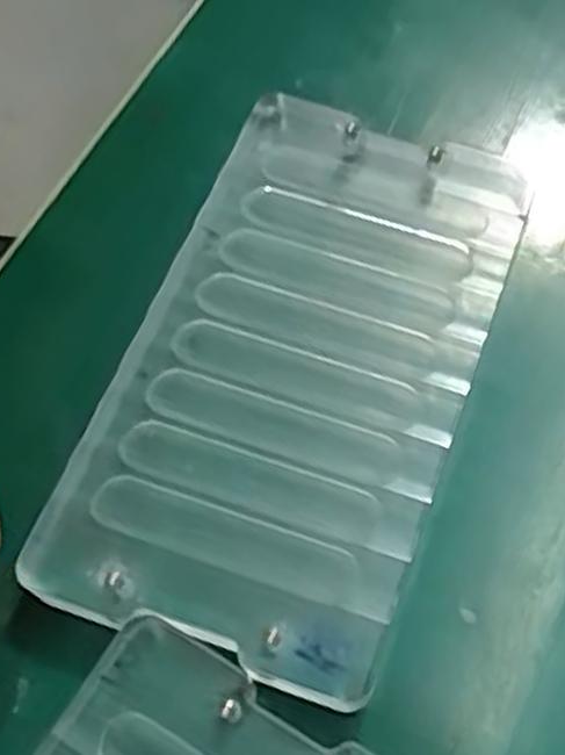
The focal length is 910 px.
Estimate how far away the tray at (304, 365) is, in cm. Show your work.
Edges: (459, 143), (261, 684)
Actual size ≈ 12.0 cm
Size in the image = √((459 − 261)² + (684 − 143)²) = 576 px
Distance from the camera = focal length × actual size / size in the image = 910 × 12.0 / 576 = 19.0 cm
